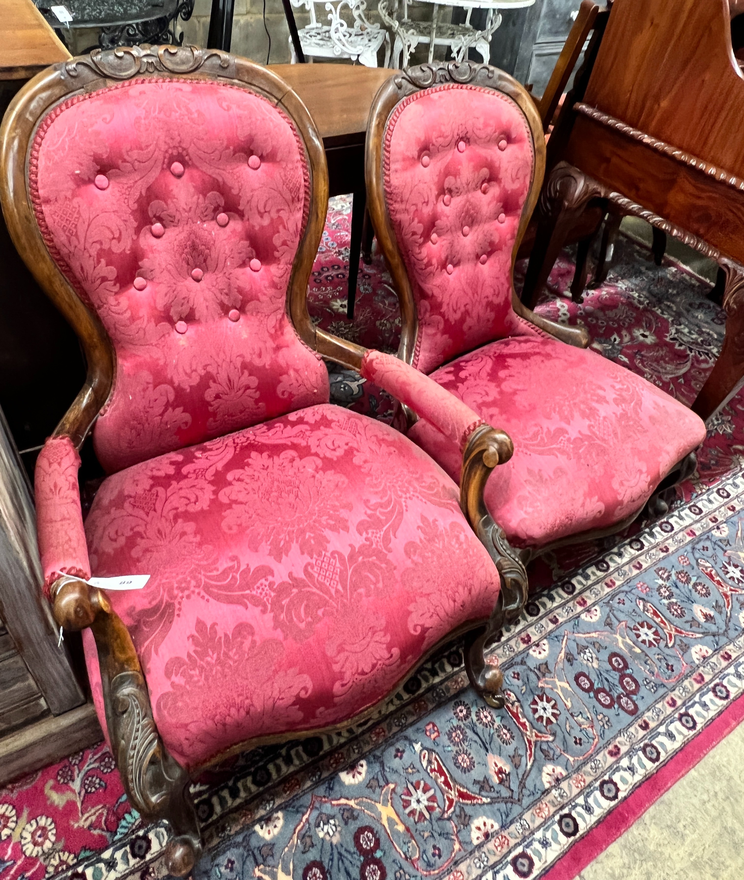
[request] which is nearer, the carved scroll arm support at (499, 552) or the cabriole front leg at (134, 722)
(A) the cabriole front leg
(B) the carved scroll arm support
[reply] A
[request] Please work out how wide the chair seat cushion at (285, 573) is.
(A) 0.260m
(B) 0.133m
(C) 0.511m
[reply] C
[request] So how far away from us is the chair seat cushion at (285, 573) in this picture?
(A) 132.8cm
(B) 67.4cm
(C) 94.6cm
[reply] C
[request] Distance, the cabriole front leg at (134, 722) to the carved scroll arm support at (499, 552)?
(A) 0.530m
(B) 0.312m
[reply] A
